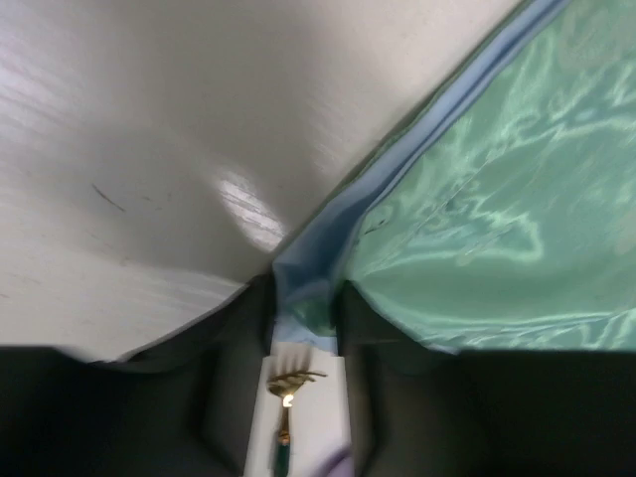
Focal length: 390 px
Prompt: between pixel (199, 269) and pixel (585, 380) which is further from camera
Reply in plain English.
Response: Pixel (199, 269), by depth.

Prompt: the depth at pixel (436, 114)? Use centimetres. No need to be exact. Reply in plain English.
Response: Depth: 12 centimetres.

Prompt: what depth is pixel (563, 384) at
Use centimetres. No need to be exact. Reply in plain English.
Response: It's roughly 3 centimetres from the lens.

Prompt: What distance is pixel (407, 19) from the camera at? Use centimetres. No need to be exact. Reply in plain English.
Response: Around 10 centimetres.

